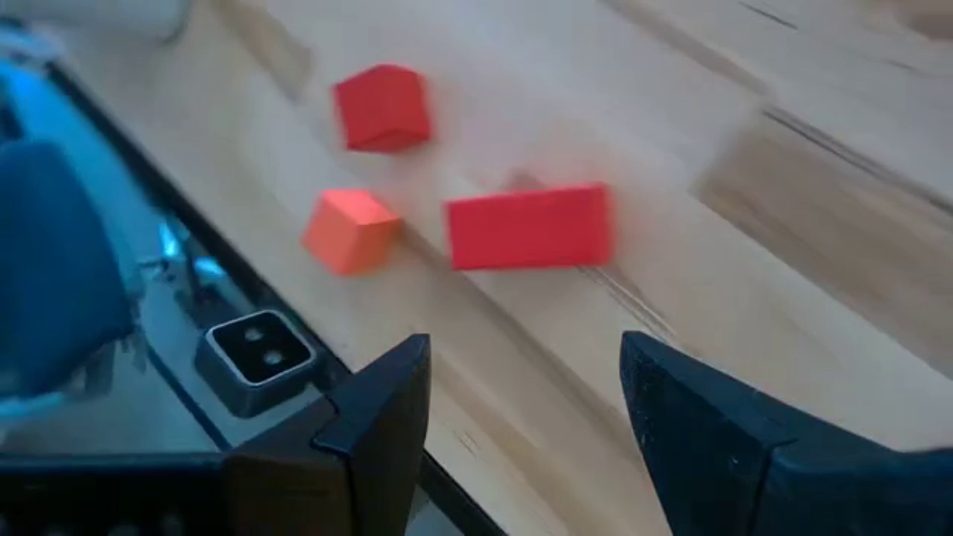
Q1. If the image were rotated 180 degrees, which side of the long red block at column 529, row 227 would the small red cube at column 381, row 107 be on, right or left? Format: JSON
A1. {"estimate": "right"}

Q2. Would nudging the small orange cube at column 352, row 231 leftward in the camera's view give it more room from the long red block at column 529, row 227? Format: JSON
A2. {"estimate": "yes"}

